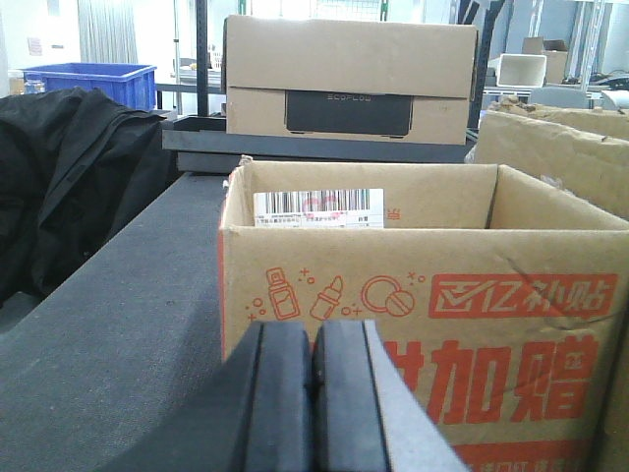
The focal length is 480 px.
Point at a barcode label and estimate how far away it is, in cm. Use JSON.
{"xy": [319, 208], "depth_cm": 34.2}
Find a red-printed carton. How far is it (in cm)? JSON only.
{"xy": [422, 325], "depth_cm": 22.5}
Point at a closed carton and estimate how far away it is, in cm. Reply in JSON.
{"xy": [349, 73], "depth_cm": 94.8}
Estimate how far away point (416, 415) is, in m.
0.073
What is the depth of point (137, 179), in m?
1.054
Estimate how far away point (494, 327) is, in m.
0.226
